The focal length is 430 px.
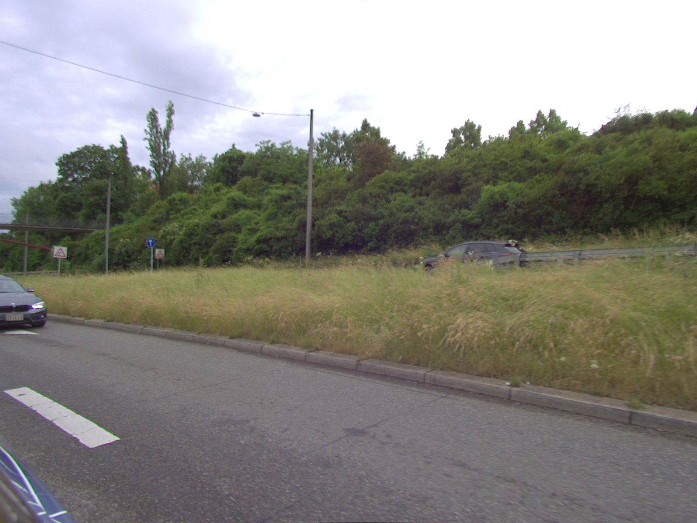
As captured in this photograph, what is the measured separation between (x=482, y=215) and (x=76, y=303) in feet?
65.1

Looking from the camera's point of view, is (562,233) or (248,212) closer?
(562,233)

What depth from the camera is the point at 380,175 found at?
32.4 meters

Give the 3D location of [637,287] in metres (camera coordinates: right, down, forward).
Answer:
(3.87, 0.34, 5.66)

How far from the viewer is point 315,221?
3348 centimetres

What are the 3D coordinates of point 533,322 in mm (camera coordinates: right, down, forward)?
(2510, 805, 5798)

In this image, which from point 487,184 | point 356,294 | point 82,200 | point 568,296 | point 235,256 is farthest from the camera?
point 82,200

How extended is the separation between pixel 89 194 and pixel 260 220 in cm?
5099

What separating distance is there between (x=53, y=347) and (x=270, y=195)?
38.4m

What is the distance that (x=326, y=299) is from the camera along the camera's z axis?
857 centimetres

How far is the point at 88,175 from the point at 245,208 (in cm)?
5021

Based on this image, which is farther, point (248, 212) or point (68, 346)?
point (248, 212)

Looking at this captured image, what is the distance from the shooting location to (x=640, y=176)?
62.8ft

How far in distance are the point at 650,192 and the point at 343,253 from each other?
18.8m

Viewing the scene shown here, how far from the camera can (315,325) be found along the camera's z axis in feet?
26.2

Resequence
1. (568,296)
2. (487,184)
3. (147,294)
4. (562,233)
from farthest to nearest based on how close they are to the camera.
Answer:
(487,184)
(562,233)
(147,294)
(568,296)

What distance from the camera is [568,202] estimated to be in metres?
22.2

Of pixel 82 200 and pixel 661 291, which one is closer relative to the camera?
pixel 661 291

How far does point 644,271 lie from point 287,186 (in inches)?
1691

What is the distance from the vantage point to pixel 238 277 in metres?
15.6

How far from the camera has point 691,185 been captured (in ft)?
58.6

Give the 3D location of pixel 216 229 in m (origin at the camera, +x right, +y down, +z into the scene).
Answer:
(-12.37, -2.87, 41.43)

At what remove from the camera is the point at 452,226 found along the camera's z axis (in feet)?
84.0
